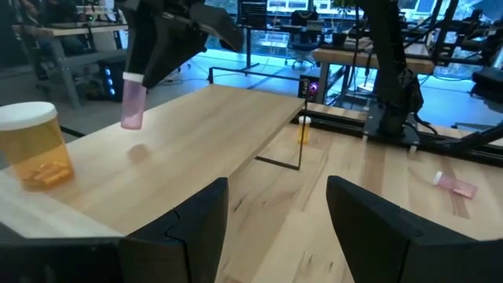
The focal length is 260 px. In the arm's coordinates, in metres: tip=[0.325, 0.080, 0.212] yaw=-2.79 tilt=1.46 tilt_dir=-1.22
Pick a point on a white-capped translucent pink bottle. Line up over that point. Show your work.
White-capped translucent pink bottle: at (135, 90)
Where the gripper would land: below the image
Offset right in the image ≈ -0.142 m
Offset up in the image ≈ 0.186 m
Image right, in the arm's axes = (cos(yaw), sin(yaw)) = (cos(-2.79), sin(-2.79)) = (-0.939, -0.344)
Image up, in the arm's axes = (-sin(yaw), cos(yaw)) = (0.344, -0.939)
Move = offset right × image right + offset up × image up = -0.142 × (-0.939, -0.344) + 0.186 × (0.344, -0.939) = (0.197, -0.126) m
New position = tip + move = (0.325, 0.080) + (0.197, -0.126) = (0.522, -0.046) m
Length of the move = √(0.197² + (-0.126)²) = 0.234 m
Lined up already (within 0.02 m)? 0.234 ≥ 0.02, so no
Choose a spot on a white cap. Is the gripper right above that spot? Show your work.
White cap: at (21, 115)
Where the gripper would land: below the image
Offset right in the image ≈ -0.190 m
Offset up in the image ≈ 0.093 m
Image right, in the arm's axes = (cos(yaw), sin(yaw)) = (cos(-2.79), sin(-2.79)) = (-0.939, -0.344)
Image up, in the arm's axes = (-sin(yaw), cos(yaw)) = (0.344, -0.939)
Move = offset right × image right + offset up × image up = -0.190 × (-0.939, -0.344) + 0.093 × (0.344, -0.939) = (0.210, -0.022) m
New position = tip + move = (0.325, 0.080) + (0.210, -0.022) = (0.535, 0.058) m
Length of the move = √(0.210² + (-0.022)²) = 0.211 m
Lined up (within 0.02 m)? 0.211 ≥ 0.02, so no
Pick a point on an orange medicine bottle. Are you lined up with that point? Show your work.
Orange medicine bottle: at (32, 142)
Where the gripper would land: below the image
Offset right in the image ≈ -0.187 m
Offset up in the image ≈ 0.090 m
Image right, in the arm's axes = (cos(yaw), sin(yaw)) = (cos(-2.79), sin(-2.79)) = (-0.939, -0.344)
Image up, in the arm's axes = (-sin(yaw), cos(yaw)) = (0.344, -0.939)
Move = offset right × image right + offset up × image up = -0.187 × (-0.939, -0.344) + 0.090 × (0.344, -0.939) = (0.207, -0.020) m
New position = tip + move = (0.325, 0.080) + (0.207, -0.020) = (0.532, 0.060) m
Length of the move = √(0.207² + (-0.020)²) = 0.208 m
Lined up (within 0.02 m)? 0.208 ≥ 0.02, so no
